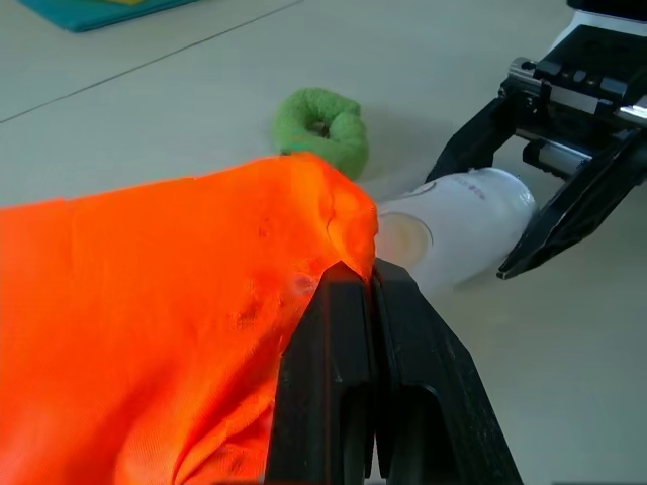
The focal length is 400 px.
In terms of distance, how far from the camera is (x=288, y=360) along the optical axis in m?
0.065

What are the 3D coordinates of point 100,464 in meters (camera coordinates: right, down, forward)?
(-0.048, 0.047, 0.084)

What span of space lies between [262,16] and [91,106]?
21.3 cm

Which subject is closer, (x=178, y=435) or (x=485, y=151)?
(x=178, y=435)

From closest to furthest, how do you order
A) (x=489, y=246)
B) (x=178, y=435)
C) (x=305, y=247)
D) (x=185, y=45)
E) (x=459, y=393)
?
(x=459, y=393) < (x=178, y=435) < (x=305, y=247) < (x=489, y=246) < (x=185, y=45)

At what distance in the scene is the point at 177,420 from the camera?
0.084m

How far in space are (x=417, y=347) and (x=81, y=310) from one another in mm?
83

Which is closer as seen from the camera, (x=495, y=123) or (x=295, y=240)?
(x=295, y=240)

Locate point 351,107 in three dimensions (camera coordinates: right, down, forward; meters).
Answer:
(0.017, -0.083, 0.243)

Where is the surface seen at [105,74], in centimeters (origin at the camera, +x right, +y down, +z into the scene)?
(-17.0, -13.2, 30.6)

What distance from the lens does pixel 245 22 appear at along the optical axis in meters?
0.388

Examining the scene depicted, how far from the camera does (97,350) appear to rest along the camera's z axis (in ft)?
0.309

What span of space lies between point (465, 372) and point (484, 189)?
4.49 inches

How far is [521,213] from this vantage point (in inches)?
6.22

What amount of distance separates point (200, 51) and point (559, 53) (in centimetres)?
28.4

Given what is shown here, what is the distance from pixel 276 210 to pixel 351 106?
0.152m

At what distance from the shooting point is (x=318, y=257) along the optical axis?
0.106 metres

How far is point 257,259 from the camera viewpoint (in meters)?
0.107

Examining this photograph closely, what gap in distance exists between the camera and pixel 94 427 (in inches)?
3.39

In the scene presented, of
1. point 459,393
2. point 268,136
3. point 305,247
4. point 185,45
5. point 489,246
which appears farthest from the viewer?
point 185,45

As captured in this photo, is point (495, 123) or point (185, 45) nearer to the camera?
point (495, 123)

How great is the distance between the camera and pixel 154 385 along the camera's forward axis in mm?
90

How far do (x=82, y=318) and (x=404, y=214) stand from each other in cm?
10.4
